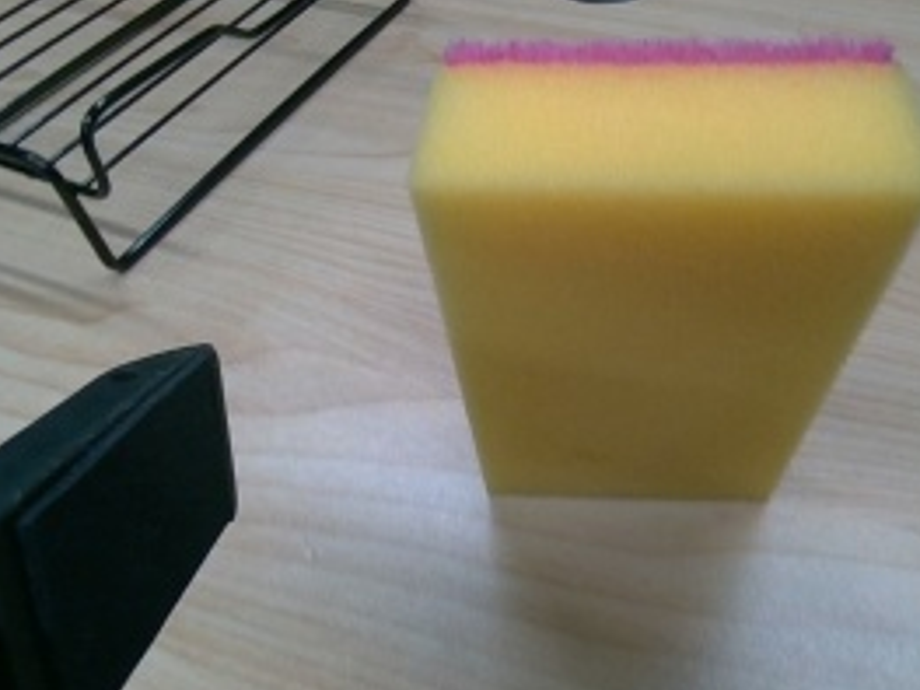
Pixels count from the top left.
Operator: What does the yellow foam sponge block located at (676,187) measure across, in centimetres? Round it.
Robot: 7cm.
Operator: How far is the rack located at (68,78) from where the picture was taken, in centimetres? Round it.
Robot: 32cm.
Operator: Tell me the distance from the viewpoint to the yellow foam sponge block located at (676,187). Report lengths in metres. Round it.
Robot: 0.10m.
